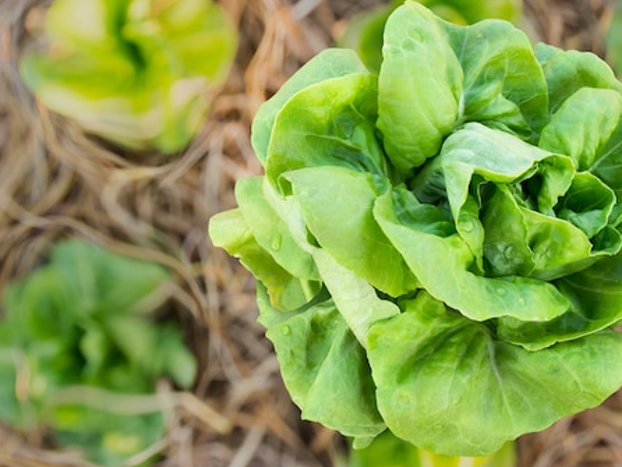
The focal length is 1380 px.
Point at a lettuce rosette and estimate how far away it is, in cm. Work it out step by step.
Pixel: (448, 236)
Opposite edges: (423, 445), (477, 23)
Size in the image = √((477 - 423)² + (445 - 23)²) = 425 px
Actual size ≈ 23.6 cm
Depth = focal length · actual size / size in the image = 1380 · 23.6 / 425 = 76.6 cm
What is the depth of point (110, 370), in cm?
107.8
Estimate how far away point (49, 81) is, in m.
1.025
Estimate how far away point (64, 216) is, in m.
1.125
